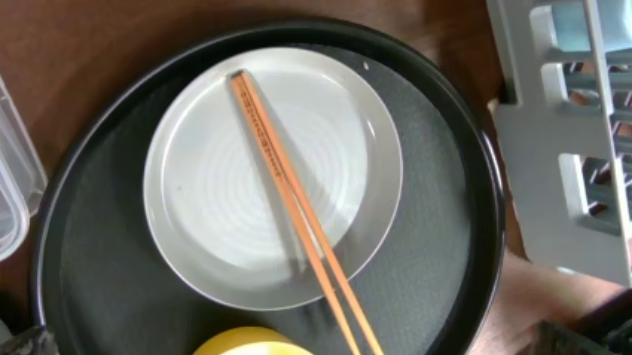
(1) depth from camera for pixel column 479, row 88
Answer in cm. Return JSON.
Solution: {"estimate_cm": 40.2}
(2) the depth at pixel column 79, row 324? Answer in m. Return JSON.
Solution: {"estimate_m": 0.326}
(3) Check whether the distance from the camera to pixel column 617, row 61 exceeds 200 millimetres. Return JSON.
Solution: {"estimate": true}
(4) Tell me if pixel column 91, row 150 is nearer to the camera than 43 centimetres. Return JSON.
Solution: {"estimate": true}
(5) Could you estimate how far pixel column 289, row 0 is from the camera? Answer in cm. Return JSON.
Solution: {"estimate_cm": 33.5}
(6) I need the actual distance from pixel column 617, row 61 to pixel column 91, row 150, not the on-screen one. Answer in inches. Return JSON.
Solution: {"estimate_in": 16.6}
